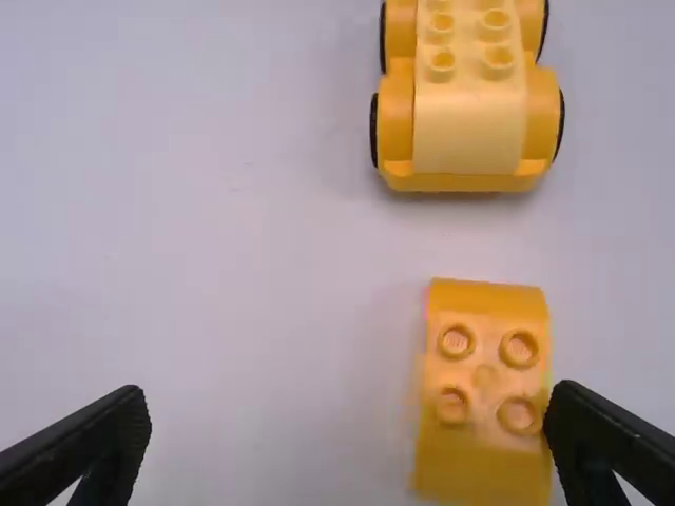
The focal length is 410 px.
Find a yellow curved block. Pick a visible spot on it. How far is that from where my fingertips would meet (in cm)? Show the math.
Where the fingertips would meet: at (348, 406), depth ≈ 9.5 cm
Yellow curved block: at (467, 113), depth ≈ 11.8 cm
Forward = object depth − fingertip depth = 11.8 − 9.5 = 2.3 cm
Right of the fingertips ≈ 3.4 cm
Down from the fingertips ≈ -7.6 cm
Distance = √(forward² + right² + down²) = √(2.3² + 3.4² + (-7.6)²) = 8.6 cm
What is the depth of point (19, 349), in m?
0.151
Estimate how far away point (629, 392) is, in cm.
11.7
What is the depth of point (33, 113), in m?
0.203
